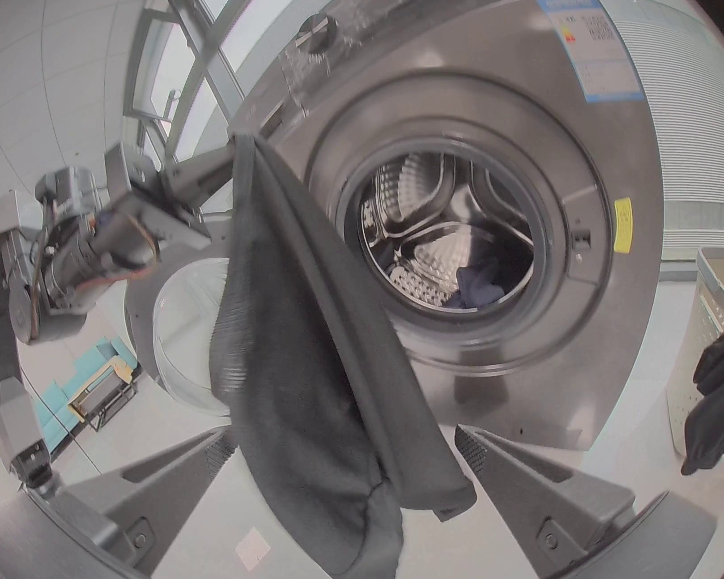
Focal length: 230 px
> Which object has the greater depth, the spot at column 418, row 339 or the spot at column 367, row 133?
The spot at column 418, row 339.
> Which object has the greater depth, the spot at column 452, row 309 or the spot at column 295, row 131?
The spot at column 452, row 309.
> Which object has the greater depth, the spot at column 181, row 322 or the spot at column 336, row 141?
The spot at column 181, row 322.
